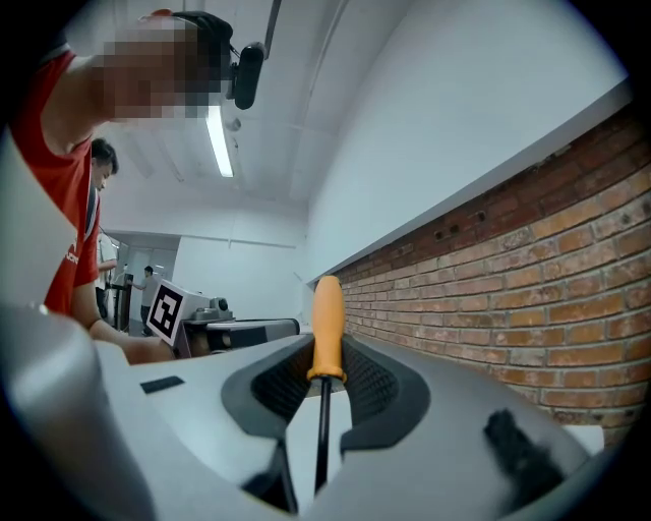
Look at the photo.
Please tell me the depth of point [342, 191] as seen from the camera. I'd estimate 138.7 cm.
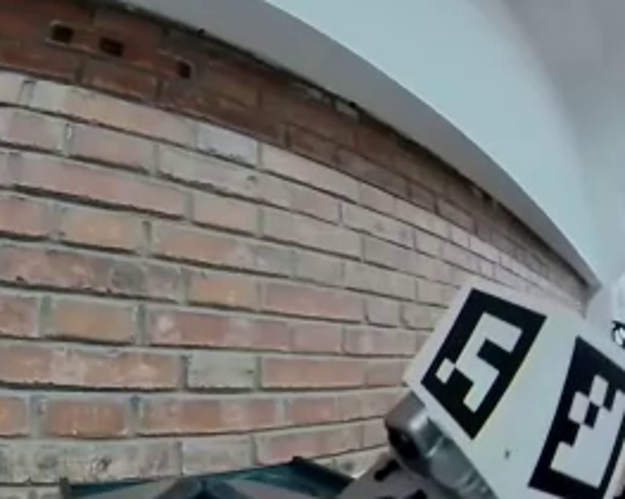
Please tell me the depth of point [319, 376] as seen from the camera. I'd estimate 60.6 cm.
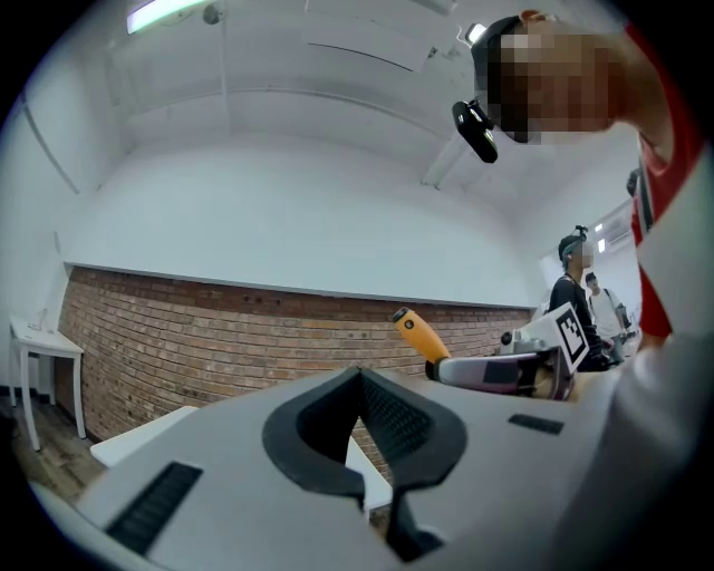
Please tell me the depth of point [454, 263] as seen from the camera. I'd estimate 133.0 cm.
